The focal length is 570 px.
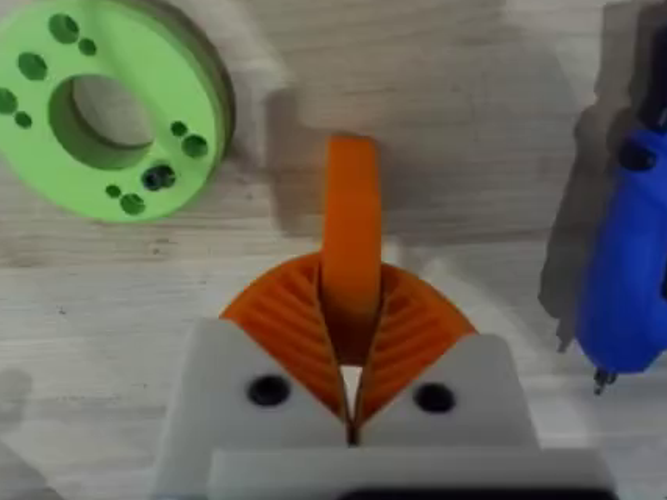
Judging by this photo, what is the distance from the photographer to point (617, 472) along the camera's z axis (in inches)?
14.26

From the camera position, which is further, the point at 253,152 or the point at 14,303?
the point at 14,303

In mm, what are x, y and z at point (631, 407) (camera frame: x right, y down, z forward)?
(170, 90, 326)

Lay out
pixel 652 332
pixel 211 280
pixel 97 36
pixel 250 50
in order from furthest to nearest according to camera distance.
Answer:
1. pixel 211 280
2. pixel 652 332
3. pixel 250 50
4. pixel 97 36

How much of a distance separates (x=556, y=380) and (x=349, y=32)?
21.9 centimetres

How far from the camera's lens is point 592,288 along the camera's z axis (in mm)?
241

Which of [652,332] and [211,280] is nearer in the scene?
[652,332]

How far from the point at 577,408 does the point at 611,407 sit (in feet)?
0.063

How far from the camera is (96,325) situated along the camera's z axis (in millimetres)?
296

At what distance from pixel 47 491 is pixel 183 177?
281 mm

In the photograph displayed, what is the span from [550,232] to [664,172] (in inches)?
2.53

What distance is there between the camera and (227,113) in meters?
0.218

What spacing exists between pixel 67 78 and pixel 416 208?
14.6 centimetres

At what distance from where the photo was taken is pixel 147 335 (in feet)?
0.981

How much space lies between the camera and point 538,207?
0.251 m

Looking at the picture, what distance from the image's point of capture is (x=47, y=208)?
10.03 inches

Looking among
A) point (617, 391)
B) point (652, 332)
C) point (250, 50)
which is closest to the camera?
point (250, 50)

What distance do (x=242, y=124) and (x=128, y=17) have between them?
0.192ft

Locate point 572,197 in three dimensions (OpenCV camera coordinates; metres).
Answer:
(0.104, -0.023, 0.248)

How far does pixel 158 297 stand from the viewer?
285 mm

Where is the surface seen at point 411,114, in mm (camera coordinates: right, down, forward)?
(31, -54, 228)

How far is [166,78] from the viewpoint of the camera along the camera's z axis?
200 mm

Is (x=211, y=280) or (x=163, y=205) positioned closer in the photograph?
(x=163, y=205)
